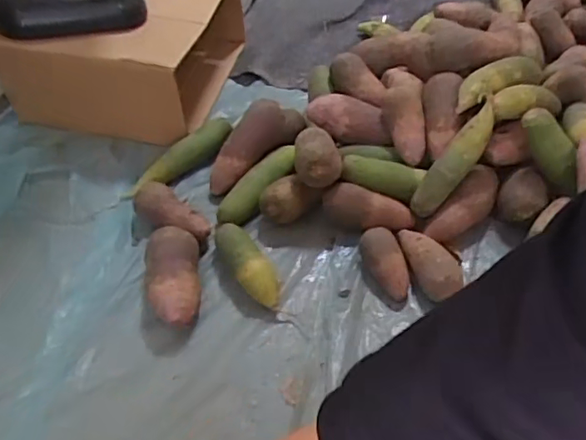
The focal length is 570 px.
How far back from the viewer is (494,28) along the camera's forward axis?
1181 mm

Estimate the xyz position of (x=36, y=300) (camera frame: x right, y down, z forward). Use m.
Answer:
(-0.378, 0.119, 0.868)

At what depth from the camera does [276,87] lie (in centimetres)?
118.5

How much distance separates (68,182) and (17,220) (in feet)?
0.378

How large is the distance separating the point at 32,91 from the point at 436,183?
75.5cm

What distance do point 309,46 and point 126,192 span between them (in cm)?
51.4

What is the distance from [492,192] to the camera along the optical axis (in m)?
0.880

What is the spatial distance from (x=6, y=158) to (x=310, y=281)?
0.596 metres

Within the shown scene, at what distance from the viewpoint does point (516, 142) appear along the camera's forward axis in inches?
34.88

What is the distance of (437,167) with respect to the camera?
34.76 inches

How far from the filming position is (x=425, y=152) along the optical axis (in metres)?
0.925

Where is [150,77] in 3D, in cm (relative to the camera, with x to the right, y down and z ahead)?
(-23.9, -23.9, 97.7)

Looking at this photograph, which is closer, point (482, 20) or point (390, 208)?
point (390, 208)

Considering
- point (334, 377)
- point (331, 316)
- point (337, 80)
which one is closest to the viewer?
point (334, 377)

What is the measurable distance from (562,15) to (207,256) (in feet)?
3.202

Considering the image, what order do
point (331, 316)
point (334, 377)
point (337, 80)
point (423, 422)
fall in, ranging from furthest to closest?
1. point (337, 80)
2. point (331, 316)
3. point (334, 377)
4. point (423, 422)

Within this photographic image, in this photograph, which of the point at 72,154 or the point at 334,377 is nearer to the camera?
the point at 334,377

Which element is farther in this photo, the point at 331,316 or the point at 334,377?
the point at 331,316

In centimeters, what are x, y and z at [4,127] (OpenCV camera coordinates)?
(-55.3, -17.8, 113.4)

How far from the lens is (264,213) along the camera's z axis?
2.976ft

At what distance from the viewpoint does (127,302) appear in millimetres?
842

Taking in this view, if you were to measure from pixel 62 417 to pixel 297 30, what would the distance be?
89.5 centimetres

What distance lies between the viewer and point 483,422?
16.1cm
